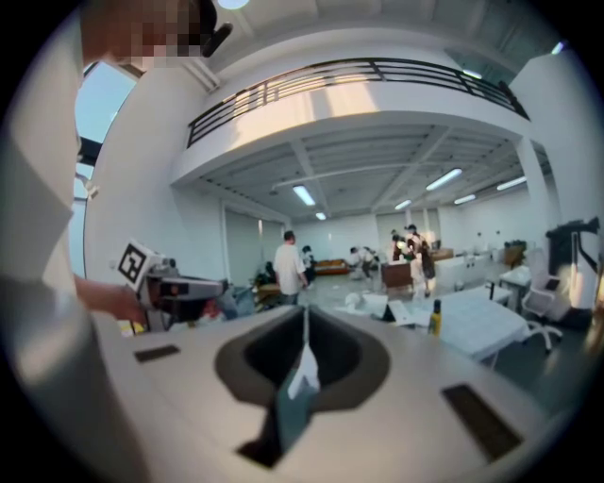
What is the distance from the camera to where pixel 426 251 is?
2516 millimetres

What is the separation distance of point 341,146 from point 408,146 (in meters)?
1.156

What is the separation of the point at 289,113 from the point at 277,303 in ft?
12.291

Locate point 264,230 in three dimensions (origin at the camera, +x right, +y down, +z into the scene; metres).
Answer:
(-1.440, -0.219, 4.823)

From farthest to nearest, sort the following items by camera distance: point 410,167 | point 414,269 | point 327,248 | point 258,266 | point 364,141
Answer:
point 327,248 > point 258,266 > point 414,269 > point 410,167 > point 364,141

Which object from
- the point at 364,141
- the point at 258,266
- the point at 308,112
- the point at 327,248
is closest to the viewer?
the point at 308,112

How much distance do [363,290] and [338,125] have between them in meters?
4.021

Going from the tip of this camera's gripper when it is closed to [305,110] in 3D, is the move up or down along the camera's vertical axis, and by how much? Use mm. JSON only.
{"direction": "up", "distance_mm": 1298}

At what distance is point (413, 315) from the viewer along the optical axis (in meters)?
0.663

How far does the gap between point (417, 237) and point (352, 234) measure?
8.455 ft

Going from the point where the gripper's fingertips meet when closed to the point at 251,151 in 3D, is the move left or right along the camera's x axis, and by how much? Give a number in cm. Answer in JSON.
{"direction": "left", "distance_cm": 62.9}

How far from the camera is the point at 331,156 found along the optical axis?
2144mm

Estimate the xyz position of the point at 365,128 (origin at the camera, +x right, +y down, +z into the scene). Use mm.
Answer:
(775, -1409, 1502)

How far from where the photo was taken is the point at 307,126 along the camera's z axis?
3.872 feet

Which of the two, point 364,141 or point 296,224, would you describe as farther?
point 296,224

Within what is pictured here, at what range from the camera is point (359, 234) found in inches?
201.47

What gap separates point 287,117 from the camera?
117.4cm

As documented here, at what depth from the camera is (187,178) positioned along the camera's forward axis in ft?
5.487

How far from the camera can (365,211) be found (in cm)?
505.9

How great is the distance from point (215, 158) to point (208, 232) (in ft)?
5.183

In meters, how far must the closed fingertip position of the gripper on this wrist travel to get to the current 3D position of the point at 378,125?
2.207

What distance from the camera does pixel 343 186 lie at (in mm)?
3496

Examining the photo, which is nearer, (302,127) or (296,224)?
(302,127)

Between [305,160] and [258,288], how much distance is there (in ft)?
11.285

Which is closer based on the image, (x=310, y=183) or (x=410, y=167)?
(x=410, y=167)

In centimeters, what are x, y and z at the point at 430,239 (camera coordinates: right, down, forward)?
(490.0, 8.9, 452.0)

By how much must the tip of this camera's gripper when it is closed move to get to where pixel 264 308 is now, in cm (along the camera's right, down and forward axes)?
(-98.1, 167.4, 300.1)
